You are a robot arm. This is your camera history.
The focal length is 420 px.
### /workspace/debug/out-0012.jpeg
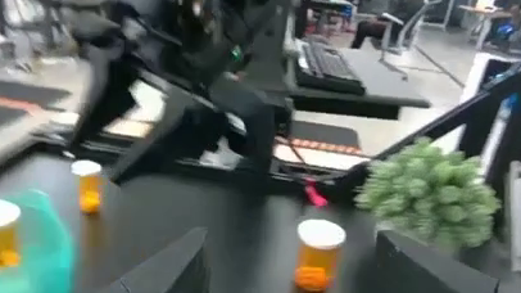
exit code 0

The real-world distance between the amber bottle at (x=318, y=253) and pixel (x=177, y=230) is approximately 7.3 inches.
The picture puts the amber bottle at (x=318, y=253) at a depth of 16.4 inches.
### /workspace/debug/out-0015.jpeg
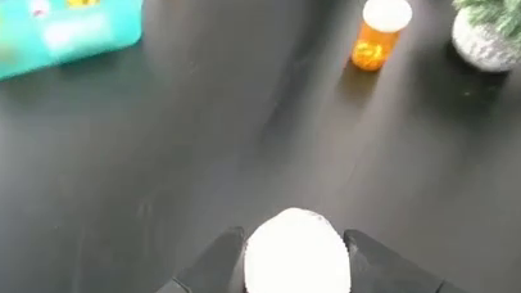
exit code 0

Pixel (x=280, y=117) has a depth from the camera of 16.4 inches.
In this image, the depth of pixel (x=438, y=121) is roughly 16.9 inches.
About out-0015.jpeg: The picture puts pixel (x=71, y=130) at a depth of 15.2 inches.
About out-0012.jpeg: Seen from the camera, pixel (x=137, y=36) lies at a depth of 11.5 inches.
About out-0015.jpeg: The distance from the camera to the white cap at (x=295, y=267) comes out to 3.7 inches.
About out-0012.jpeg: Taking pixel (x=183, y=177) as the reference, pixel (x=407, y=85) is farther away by 17.3 inches.
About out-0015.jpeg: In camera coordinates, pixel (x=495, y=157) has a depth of 16.2 inches.
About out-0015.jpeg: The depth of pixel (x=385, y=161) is 15.7 inches.
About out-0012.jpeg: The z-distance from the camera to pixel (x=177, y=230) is 20.0 inches.
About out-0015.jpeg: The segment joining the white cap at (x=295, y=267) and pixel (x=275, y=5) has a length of 17.6 inches.
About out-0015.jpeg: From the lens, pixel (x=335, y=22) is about 19.4 inches away.
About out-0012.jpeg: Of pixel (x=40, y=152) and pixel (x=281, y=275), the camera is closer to pixel (x=281, y=275).
